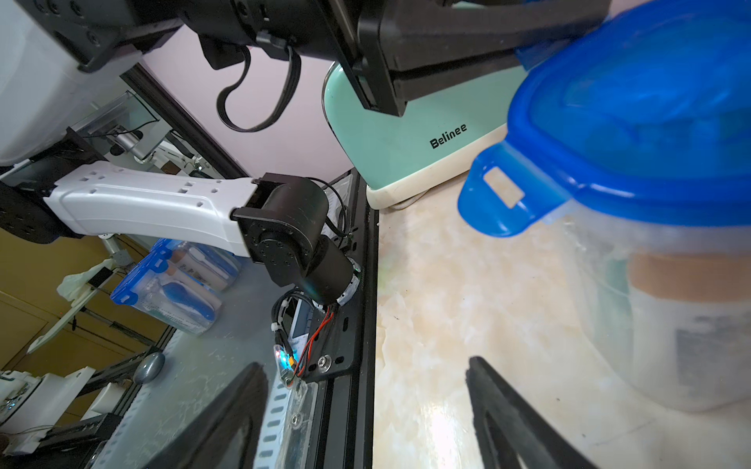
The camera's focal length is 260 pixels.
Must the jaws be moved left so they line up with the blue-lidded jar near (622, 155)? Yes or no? no
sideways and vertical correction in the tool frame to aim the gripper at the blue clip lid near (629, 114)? The in-plane displacement from the gripper axis to the blue clip lid near (629, 114) amounts to 7.8 centimetres to the right and 8.0 centimetres up.
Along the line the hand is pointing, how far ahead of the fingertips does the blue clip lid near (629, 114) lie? Ignoring sideways offset, the blue clip lid near (629, 114) is ahead of the fingertips along the tool axis by 2.2 centimetres.
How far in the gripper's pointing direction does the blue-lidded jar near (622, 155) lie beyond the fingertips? Along the tool axis, the blue-lidded jar near (622, 155) sits beyond the tool tip by 1.2 centimetres.
